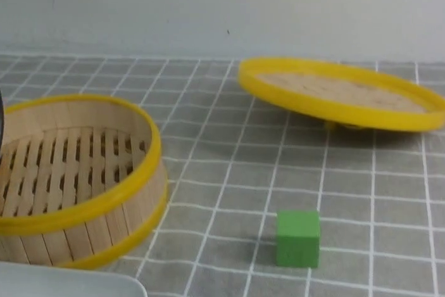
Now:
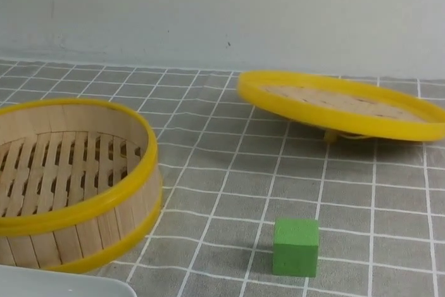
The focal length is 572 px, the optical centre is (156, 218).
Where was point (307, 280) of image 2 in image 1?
[310, 271]
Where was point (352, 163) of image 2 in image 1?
[352, 151]
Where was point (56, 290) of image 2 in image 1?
[68, 288]
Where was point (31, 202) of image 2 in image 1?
[41, 200]
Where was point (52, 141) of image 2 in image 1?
[58, 138]
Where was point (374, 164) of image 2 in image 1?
[373, 152]
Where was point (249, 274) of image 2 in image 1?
[253, 266]
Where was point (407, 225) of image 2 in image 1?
[406, 213]
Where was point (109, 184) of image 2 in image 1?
[116, 180]
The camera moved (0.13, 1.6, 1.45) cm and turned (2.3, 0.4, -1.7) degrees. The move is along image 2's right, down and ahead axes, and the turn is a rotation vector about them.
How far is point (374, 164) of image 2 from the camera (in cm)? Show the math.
In image 1: (373, 152)
Lens distortion: small
Corrected for the turn = (373, 152) rotated by (-2.3, -0.4, 1.7) degrees = (369, 182)
Parallax in y = 182 - 164 = 18 px
Pixels from centre = 182 - 218 = -36 px
Depth = (focal length · move down - pixels from centre · move ahead) / parallax = (572 · 1.6 - (-36) · 1.45) / 18 = (915.2 - (-52.2)) / 18 = 967.4 / 18 = 53.7 cm
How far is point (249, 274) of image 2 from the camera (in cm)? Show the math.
In image 1: (253, 266)
Lens distortion: small
Corrected for the turn = (253, 266) rotated by (-2.3, -0.4, 1.7) degrees = (247, 292)
Parallax in y = 292 - 274 = 18 px
Pixels from centre = 292 - 218 = 74 px
Depth = (focal length · move down - pixels from centre · move ahead) / parallax = (572 · 1.6 - 74 · 1.45) / 18 = (915.2 - 107.3) / 18 = 807.9 / 18 = 44.9 cm
